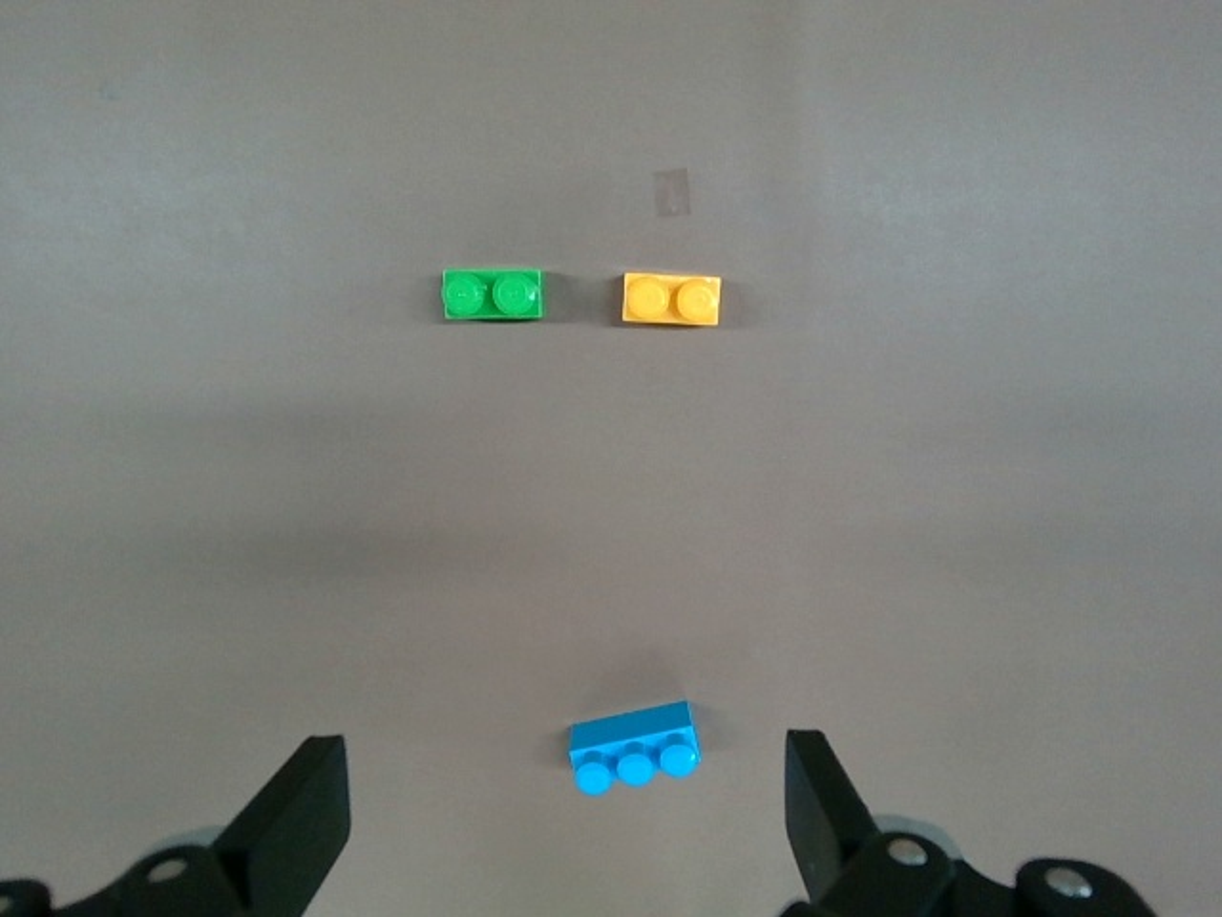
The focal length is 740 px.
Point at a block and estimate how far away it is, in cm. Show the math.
Pixel: (625, 746)
Endpoints: (572, 763), (697, 736)
Size in pixels = sqrt((697 - 572)^2 + (763 - 736)^2) = 128 px
Actual size ≈ 9.4 cm
Depth = focal length * actual size / size in pixels = 740 * 9.4 / 128 = 54.3 cm
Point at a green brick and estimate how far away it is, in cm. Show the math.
Pixel: (478, 295)
Endpoints: (442, 294), (543, 294)
Size in pixels = 543 - 442 = 101 px
Actual size ≈ 6.4 cm
Depth = focal length * actual size / size in pixels = 740 * 6.4 / 101 = 46.9 cm
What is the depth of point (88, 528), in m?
0.541
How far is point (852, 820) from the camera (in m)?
0.115
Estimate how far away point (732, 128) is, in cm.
49.0
